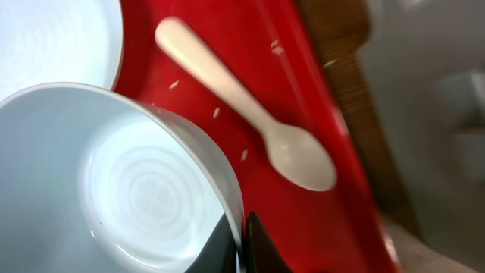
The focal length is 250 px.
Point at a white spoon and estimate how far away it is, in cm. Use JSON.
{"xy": [300, 159], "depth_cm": 17.3}
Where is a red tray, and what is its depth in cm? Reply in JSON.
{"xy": [322, 224], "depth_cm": 17.9}
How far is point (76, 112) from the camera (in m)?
0.127
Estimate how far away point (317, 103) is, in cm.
17.1
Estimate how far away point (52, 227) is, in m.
0.133
